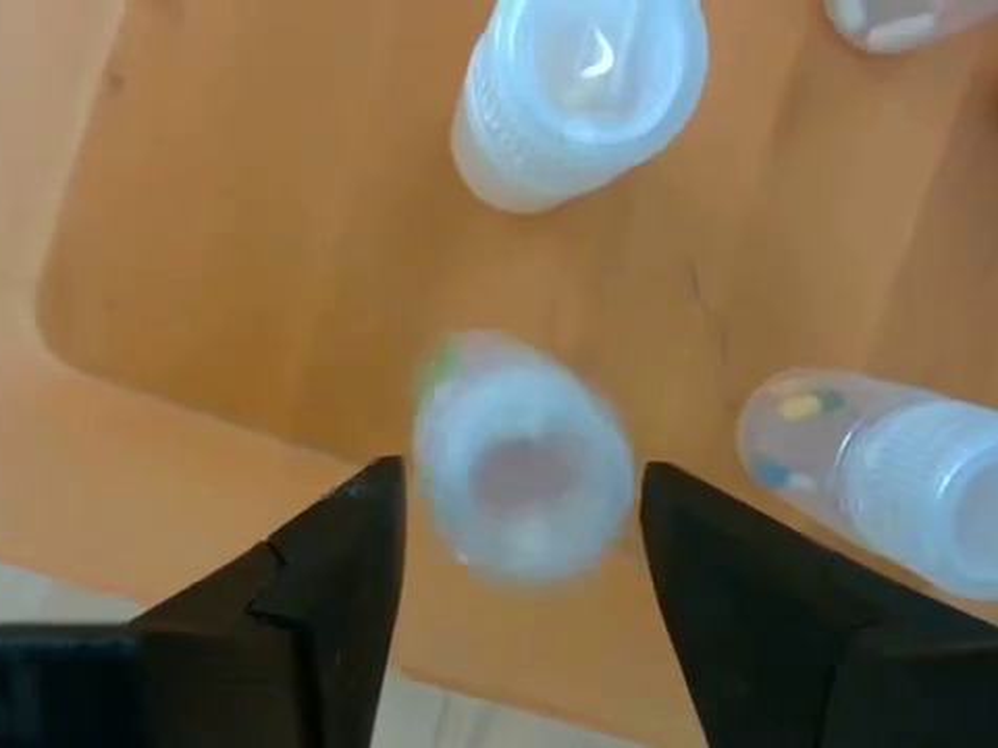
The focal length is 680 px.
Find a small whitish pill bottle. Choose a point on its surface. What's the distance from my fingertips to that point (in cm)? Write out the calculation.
Where the fingertips would meet: pixel (535, 497), depth ≈ 11.0 cm
Small whitish pill bottle: pixel (947, 481), depth ≈ 10.9 cm
Forward = object depth - fingertip depth = 10.9 - 11.0 = -0.1 cm
Right of the fingertips ≈ 6.7 cm
Down from the fingertips ≈ -0.3 cm
Distance = sqrt(forward^2 + right^2 + down^2) = sqrt((-0.1)^2 + 6.7^2 + (-0.3)^2) = 6.7 cm
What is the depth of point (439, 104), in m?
0.153
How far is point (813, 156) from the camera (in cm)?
16.3
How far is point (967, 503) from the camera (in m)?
0.110
